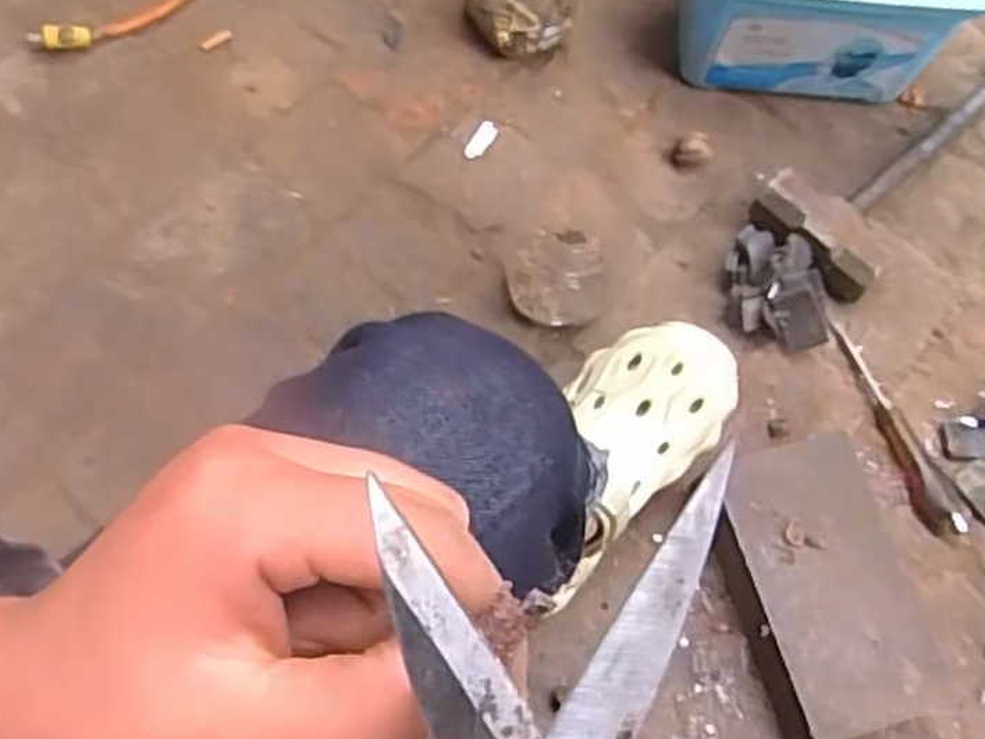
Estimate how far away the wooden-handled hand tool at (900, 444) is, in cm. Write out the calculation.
Edges: (830, 322), (963, 537)
Physical size across the view ≈ 20.9 cm
Apparent size = √((963 − 830)² + (537 − 322)²) = 253 px
Focal length ≈ 980 px
Depth = focal length × physical size ÷ apparent size = 980 × 20.9 ÷ 253 = 81.0 cm
